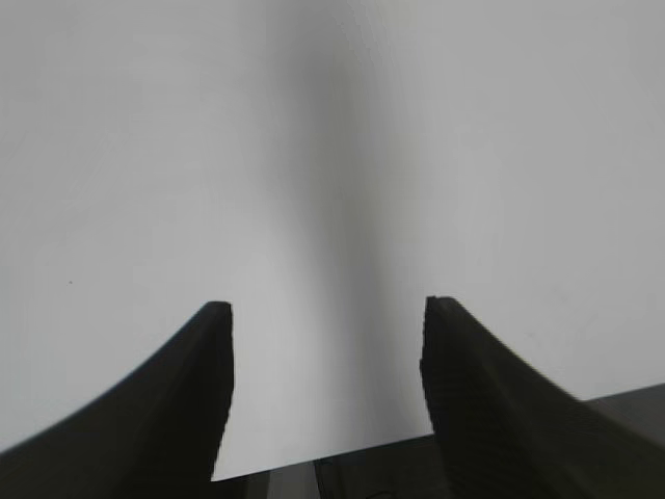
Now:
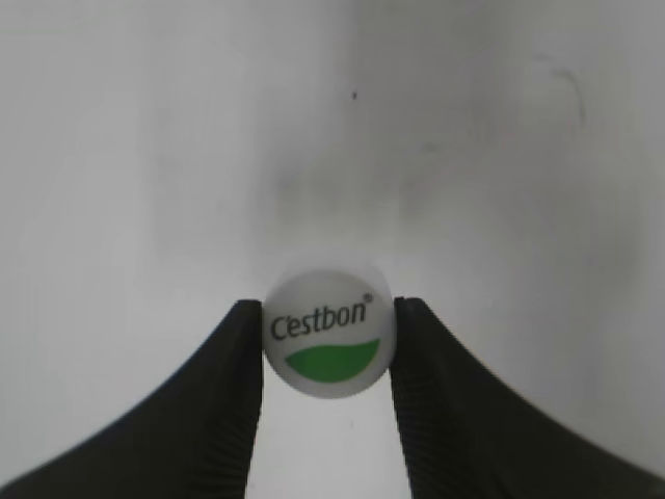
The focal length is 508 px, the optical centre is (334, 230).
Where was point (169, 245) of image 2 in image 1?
[86, 170]
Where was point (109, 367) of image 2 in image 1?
[65, 234]
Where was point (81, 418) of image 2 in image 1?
[54, 263]
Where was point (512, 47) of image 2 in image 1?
[218, 64]
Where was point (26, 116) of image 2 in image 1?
[13, 122]
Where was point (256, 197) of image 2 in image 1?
[122, 141]
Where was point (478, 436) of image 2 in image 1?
on the gripper
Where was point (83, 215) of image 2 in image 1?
[44, 163]
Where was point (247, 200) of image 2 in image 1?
[119, 143]
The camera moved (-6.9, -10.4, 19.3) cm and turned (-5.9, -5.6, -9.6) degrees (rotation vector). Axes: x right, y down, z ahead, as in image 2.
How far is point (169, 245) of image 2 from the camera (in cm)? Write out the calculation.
Same point in image 1: (86, 170)
Lens distortion: small
With the camera's turn undone = (86, 170) rotated by (5.9, 5.6, 9.6) degrees = (157, 84)
Shift in y = 84 - 245 = -161 px
Pixels from centre = 84 - 230 = -146 px
Depth = (focal length · move down - pixels from centre · move ahead) / shift = (508 · (-10.4) - (-146) · 19.3) / (-161) = (-5283.2 - (-2817.8)) / (-161) = -2465.4 / (-161) = 15.3 cm
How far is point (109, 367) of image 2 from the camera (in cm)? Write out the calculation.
Same point in image 1: (65, 234)
Lens distortion: small
With the camera's turn undone = (65, 234) rotated by (5.9, 5.6, 9.6) degrees = (131, 143)
Shift in y = 143 - 367 = -224 px
Pixels from centre = 143 - 230 = -87 px
Depth = (focal length · move down - pixels from centre · move ahead) / shift = (508 · (-10.4) - (-87) · 19.3) / (-224) = (-5283.2 - (-1679.1)) / (-224) = -3604.1 / (-224) = 16.1 cm
